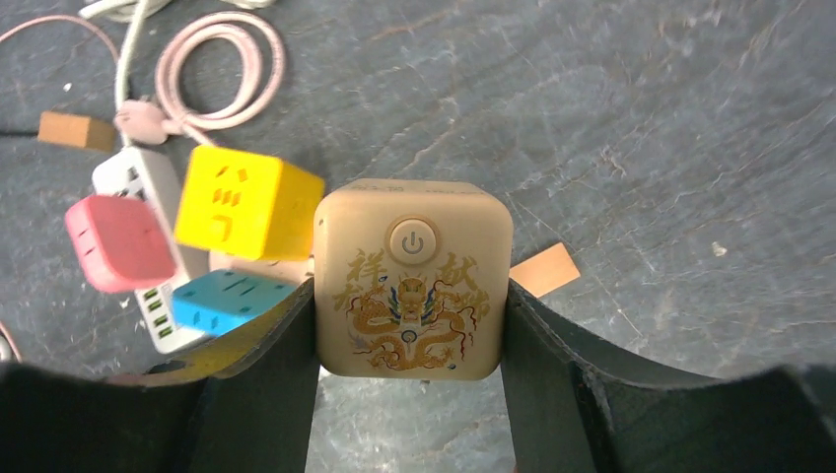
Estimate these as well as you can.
### In image coordinates where y increases downward, which object has the bigger y value: the yellow cube near <250, 199> or the blue cube plug? Return JSON.
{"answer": "the blue cube plug"}

### Which side of the image centre is crowded by the blue cube plug, left or right? Return JSON.
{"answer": "left"}

### If the yellow cube near <250, 199> is the target, which direction of camera turn would worsen the aim, right or left? Return JSON.
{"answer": "right"}

### I want to add a text label beside the blue cube plug on its side away from the gripper. Should it go to the right or left of the blue cube plug? Return JSON.
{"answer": "left"}

